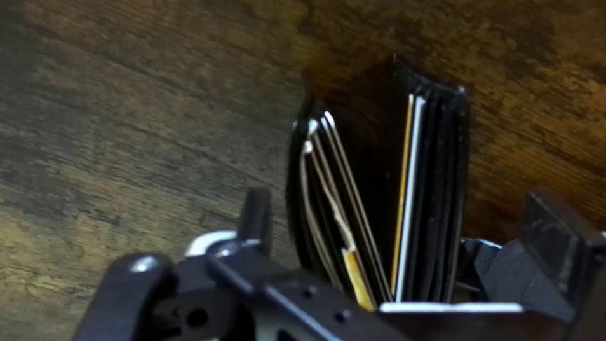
Let me know the depth of the point at (x=82, y=149).

229 millimetres

How far does the cabinet at (x=61, y=95) lie from the point of view of this shot?

219 millimetres

What's the range from the camera to the wallet at (x=441, y=183)?

211 millimetres

What's the distance between the cabinet at (x=61, y=95) and the wallet at (x=441, y=183)?

181 millimetres

From the camera, how far is the point at (x=545, y=67)?

222 millimetres

